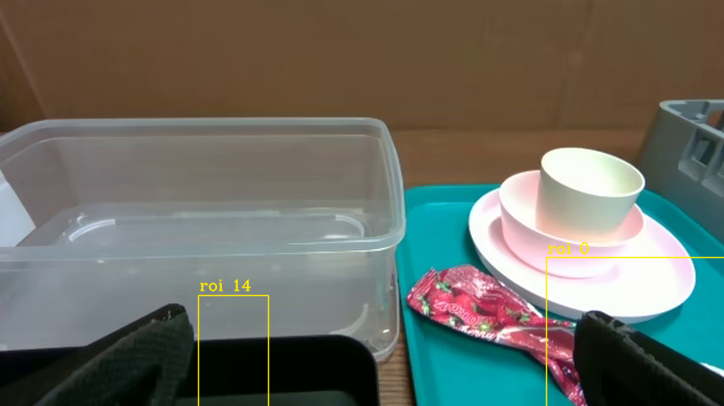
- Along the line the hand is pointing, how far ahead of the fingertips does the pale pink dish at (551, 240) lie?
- 19.1 centimetres
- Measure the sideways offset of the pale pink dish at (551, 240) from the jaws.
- right 13.1 centimetres
